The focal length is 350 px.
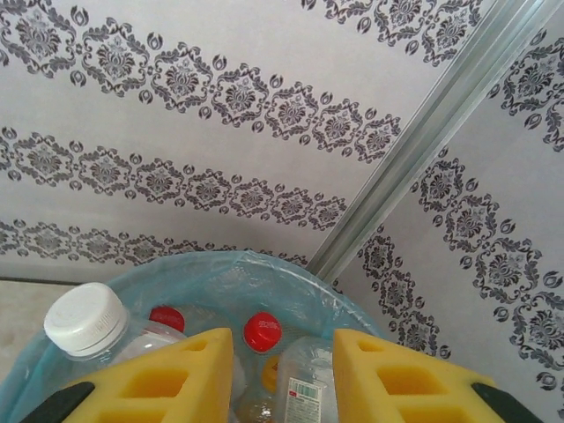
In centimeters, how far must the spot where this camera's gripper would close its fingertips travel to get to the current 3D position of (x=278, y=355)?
22.7

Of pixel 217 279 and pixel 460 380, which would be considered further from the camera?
pixel 217 279

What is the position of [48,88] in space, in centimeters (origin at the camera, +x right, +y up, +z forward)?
(-21.9, 11.9, 32.1)

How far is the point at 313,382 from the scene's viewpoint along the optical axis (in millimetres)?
258

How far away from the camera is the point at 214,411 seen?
79 millimetres

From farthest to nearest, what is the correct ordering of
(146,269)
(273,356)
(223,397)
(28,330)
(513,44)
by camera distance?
(28,330) → (513,44) → (273,356) → (146,269) → (223,397)

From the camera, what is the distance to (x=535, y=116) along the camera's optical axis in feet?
1.025

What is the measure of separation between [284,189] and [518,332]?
29.5 cm

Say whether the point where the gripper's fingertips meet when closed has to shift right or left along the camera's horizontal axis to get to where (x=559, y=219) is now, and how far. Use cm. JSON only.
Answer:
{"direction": "right", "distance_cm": 22.8}

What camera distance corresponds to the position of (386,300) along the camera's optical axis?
1.497ft

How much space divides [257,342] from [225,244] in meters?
0.253

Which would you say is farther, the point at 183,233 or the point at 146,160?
the point at 183,233

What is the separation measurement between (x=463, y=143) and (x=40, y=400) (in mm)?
419

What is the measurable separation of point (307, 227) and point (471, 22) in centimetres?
31.8

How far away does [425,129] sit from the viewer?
15.69 inches

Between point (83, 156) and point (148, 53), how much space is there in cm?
14.1

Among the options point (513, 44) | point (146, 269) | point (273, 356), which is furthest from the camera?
point (513, 44)

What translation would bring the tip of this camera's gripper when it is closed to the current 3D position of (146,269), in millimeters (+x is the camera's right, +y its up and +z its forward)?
(-93, -1, 142)

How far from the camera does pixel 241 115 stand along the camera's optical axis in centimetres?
37.7

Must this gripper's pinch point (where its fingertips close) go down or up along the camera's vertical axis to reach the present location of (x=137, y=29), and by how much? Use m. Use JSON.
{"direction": "up", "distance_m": 0.198}

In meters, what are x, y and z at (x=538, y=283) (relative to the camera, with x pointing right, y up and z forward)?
(0.217, -0.058, 0.291)

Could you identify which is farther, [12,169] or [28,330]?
[28,330]

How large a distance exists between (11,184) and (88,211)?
0.082 meters

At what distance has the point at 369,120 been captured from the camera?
0.408m

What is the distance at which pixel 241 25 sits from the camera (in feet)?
1.025

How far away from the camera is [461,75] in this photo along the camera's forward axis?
0.364 m

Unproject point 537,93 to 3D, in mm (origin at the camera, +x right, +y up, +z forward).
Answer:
(233, 111, 314)
